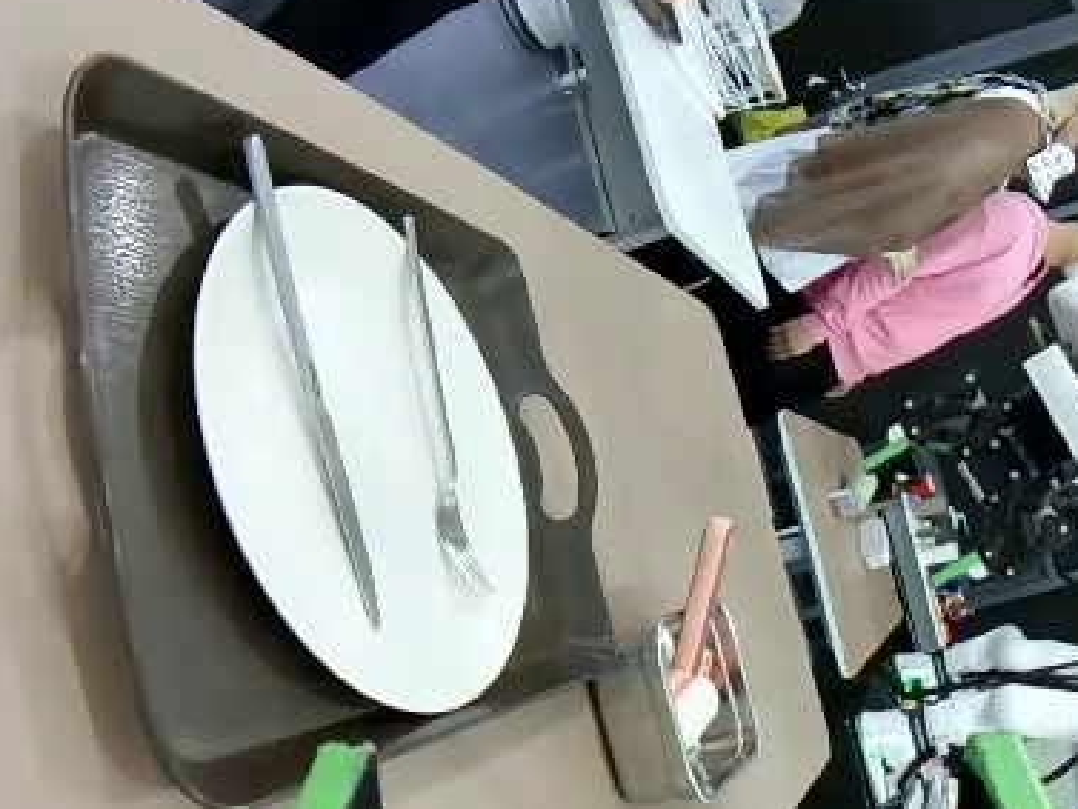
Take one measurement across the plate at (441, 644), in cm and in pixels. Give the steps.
Actual span ≈ 21.0 cm
Opposite edges: (294, 285), (462, 704)
Span in pixels = √((462 - 294)² + (704 - 285)²) = 451 px
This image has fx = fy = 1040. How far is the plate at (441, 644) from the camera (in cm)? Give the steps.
Depth = focal length × actual span / span in pixels = 1040 × 21.0 / 451 = 48.4 cm
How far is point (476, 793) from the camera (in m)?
0.507
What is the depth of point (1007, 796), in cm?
12.7
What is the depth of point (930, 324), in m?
2.245
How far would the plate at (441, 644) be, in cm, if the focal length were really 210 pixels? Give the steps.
Depth = focal length × actual span / span in pixels = 210 × 21.0 / 451 = 9.8 cm
